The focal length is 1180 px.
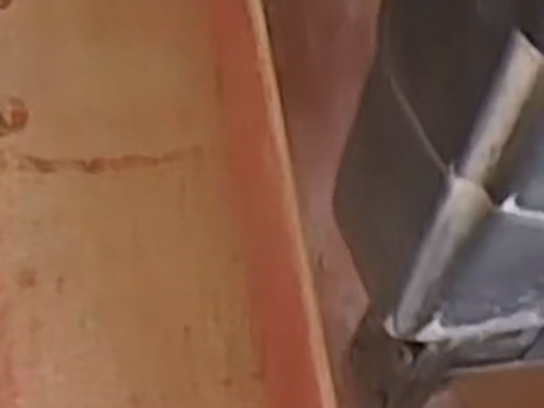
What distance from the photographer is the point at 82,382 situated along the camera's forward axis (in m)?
0.479

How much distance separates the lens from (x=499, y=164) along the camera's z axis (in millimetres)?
262

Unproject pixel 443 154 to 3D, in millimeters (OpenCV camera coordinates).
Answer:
(38, -11, 267)

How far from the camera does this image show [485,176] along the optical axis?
0.266 metres

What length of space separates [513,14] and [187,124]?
302 mm

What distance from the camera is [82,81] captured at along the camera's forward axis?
1.726ft

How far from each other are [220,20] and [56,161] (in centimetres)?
10.2

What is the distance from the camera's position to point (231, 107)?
1.729 feet

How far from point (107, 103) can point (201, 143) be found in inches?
1.82

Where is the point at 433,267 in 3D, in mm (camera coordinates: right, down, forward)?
(39, 16, 293)

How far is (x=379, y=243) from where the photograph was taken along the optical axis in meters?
0.306

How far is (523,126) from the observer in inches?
9.89

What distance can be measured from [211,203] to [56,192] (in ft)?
0.219

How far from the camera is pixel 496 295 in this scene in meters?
0.299

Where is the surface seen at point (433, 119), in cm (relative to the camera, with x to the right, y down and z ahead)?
(3.6, -1.9, 26.8)

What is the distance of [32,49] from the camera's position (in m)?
0.530
